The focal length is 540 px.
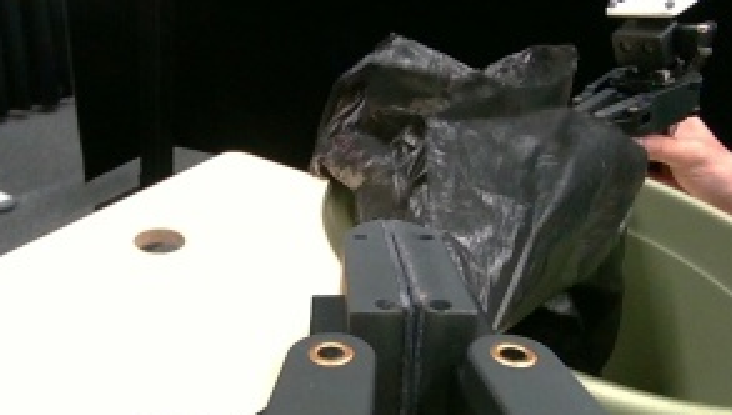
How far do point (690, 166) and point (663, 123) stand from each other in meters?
0.045

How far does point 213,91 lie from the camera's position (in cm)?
175.2

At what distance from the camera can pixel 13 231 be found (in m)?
1.593

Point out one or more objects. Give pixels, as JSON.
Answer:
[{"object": "bag", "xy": [523, 166]}]

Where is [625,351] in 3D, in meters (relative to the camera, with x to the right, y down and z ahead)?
(0.149, 0.083, 0.314)

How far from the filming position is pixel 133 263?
0.485 metres

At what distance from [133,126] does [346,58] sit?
710 millimetres

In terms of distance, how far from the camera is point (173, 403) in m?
0.355

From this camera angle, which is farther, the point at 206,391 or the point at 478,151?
the point at 206,391

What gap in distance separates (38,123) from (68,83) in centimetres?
29.1

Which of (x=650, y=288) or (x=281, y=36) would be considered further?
(x=281, y=36)

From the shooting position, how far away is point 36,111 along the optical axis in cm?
243.0

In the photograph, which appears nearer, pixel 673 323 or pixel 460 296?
pixel 460 296

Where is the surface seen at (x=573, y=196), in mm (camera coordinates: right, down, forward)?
(65, -3, 173)

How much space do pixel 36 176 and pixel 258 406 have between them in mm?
1920

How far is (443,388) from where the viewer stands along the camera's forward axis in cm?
8.1

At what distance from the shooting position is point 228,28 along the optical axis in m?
1.641

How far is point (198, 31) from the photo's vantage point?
1.681 m
